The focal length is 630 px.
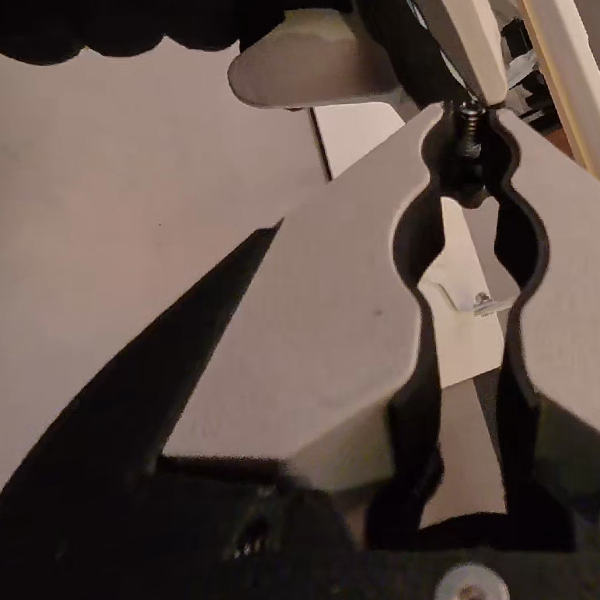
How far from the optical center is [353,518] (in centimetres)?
8.3

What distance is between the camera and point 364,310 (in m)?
0.084

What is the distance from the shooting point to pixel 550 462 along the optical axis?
71 mm

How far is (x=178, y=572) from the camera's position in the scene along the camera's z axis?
0.214 ft

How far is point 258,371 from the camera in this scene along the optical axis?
8.0cm

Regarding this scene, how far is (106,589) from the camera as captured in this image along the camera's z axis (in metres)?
0.066

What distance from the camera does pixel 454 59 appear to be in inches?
5.22

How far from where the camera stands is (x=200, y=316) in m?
0.088
